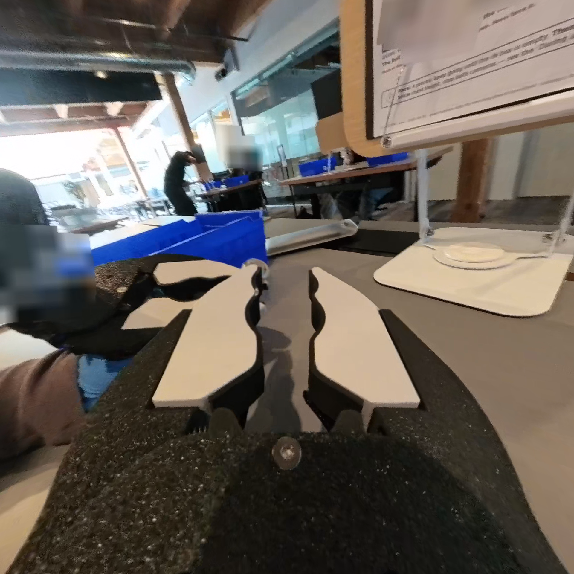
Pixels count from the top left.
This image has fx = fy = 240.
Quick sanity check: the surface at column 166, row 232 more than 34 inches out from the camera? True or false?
False.

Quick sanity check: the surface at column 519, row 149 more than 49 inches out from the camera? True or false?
True.

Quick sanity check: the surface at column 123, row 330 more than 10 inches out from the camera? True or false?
False.

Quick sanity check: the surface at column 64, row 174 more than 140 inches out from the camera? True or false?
True.

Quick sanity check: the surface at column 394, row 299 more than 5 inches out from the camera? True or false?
True.

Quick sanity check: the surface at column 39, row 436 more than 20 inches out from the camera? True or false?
False.

